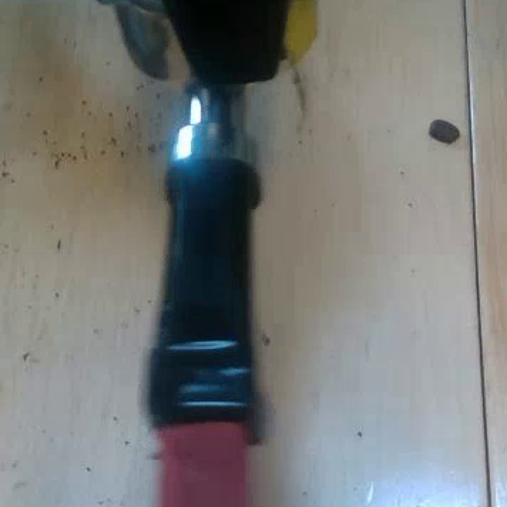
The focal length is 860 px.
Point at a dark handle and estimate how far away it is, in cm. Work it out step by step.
Location: (200, 382)
Opposite edges: (164, 291), (250, 295)
Apparent size = √((250 - 164)² + (295 - 291)²) = 86 px
Real size ≈ 2.0 cm
Depth = focal length · real size / apparent size = 860 · 2.0 / 86 = 20.0 cm
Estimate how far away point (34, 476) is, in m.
0.343
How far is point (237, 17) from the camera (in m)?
0.195
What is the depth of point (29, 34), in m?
0.436
